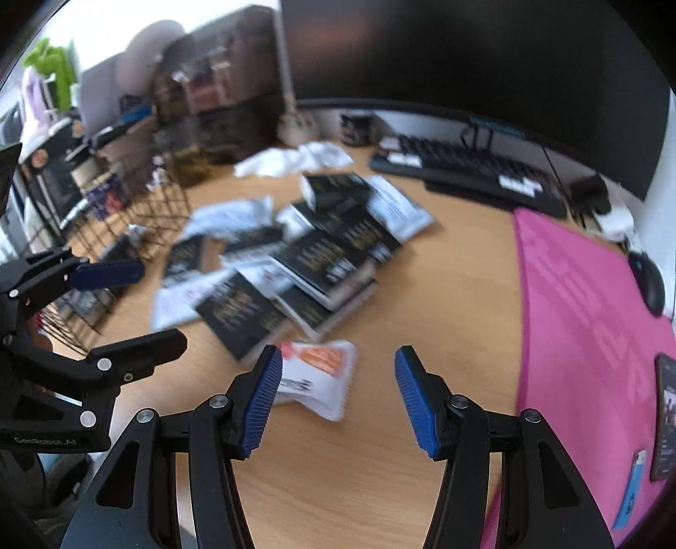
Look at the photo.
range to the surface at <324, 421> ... 0.150 m
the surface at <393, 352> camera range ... 0.178 m
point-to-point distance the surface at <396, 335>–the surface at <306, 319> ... 0.067 m
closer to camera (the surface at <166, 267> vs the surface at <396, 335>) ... the surface at <396, 335>
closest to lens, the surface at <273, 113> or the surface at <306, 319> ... the surface at <306, 319>
